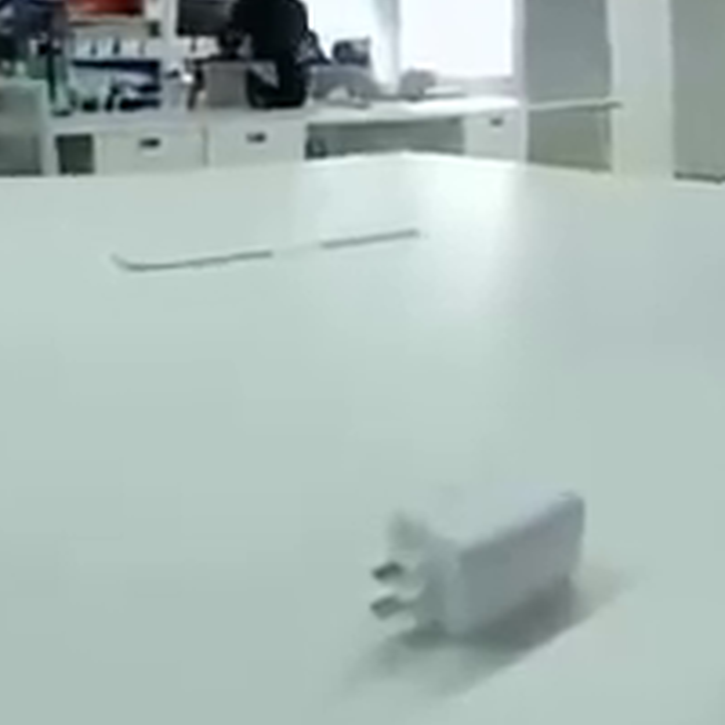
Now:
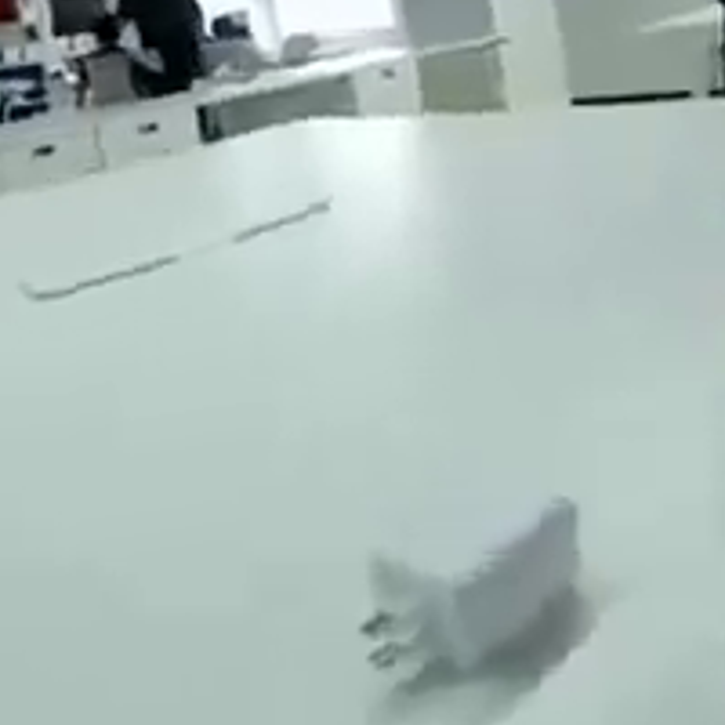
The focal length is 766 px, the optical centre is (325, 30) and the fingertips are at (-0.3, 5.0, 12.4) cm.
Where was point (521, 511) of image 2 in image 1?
[532, 499]
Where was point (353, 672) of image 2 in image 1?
[355, 625]
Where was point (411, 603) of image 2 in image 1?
[421, 558]
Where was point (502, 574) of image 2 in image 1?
[501, 550]
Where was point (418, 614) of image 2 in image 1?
[425, 571]
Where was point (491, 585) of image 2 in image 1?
[491, 558]
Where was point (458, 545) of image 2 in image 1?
[471, 519]
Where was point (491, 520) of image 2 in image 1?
[504, 503]
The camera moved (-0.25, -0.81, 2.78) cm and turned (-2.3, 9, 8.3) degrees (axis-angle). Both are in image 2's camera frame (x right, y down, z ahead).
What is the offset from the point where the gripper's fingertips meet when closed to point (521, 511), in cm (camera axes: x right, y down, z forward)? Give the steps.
In image 1: (532, 499)
Lens distortion: too large to triangulate
Depth by eye ≈ 16.1 cm
Right of the camera ≈ 4.9 cm
Down from the camera ≈ 12.1 cm
Offset = (right, down, depth) − fingertips = (4.9, 12.1, 16.1) − (-0.3, 5.0, 12.4) = (5.2, 7.1, 3.7) cm
Between the fingers? no
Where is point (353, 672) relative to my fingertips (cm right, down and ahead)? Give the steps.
In image 1: (355, 625)
Lens distortion: too large to triangulate
Depth by eye ≈ 14.7 cm
Right of the camera ≈ 0.7 cm
Down from the camera ≈ 16.7 cm
Offset = (right, down, depth) − fingertips = (0.7, 16.7, 14.7) − (-0.3, 5.0, 12.4) = (1.0, 11.7, 2.3) cm
Between the fingers? no
